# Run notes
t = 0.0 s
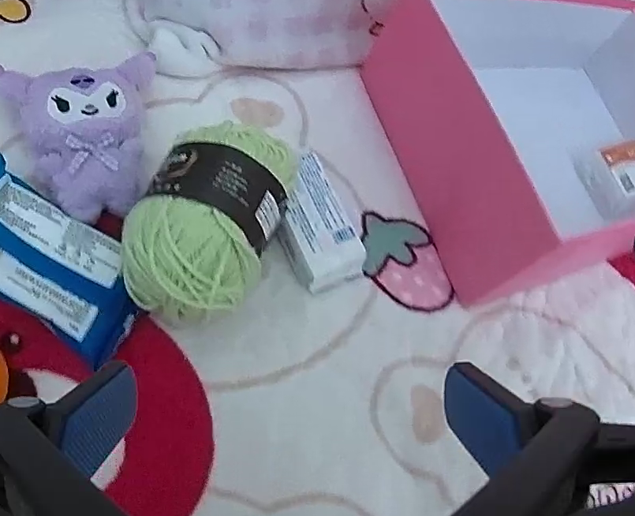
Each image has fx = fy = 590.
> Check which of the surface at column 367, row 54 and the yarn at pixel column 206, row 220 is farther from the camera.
surface at column 367, row 54
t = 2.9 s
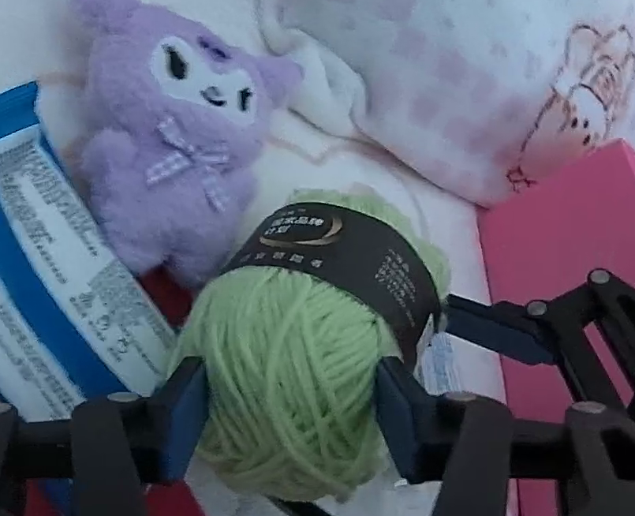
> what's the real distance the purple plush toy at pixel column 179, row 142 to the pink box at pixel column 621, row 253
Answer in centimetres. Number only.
22.7
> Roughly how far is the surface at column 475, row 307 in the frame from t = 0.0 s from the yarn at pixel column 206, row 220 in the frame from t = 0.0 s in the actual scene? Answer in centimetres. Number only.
20.6
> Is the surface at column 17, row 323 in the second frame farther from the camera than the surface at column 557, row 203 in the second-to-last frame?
no
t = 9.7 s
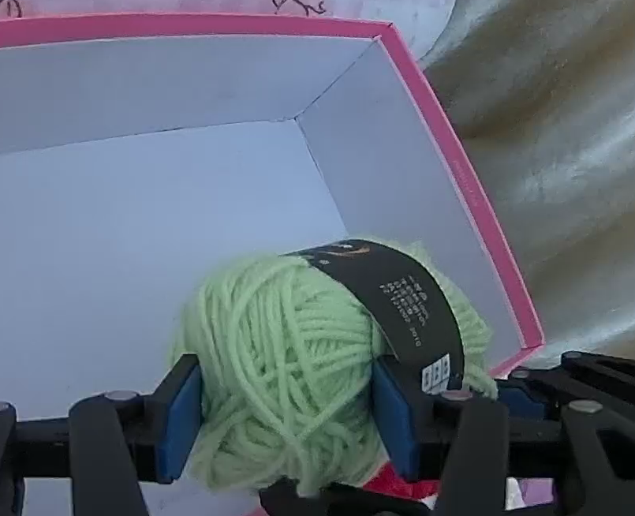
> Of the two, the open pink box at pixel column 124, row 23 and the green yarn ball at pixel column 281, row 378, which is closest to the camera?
green yarn ball
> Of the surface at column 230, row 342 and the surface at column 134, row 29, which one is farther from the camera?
surface at column 134, row 29
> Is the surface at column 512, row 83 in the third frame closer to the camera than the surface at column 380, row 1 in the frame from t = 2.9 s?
no
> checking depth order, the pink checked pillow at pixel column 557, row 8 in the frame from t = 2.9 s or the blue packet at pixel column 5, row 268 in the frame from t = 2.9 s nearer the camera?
blue packet
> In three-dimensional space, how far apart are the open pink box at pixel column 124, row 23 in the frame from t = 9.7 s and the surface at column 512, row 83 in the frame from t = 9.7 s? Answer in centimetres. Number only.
57.7
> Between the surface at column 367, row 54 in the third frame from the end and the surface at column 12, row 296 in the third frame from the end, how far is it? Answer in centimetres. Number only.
31.9
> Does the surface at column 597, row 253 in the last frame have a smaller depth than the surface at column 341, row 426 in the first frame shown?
no
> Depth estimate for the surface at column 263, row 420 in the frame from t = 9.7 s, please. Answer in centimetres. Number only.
13.5
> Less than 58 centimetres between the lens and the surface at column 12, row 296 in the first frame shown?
yes
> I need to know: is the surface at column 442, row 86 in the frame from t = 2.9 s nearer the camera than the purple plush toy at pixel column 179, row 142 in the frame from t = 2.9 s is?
no
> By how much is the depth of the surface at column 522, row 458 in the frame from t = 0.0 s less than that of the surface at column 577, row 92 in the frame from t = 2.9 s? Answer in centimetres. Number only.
25.8
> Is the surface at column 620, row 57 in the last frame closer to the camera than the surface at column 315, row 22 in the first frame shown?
no
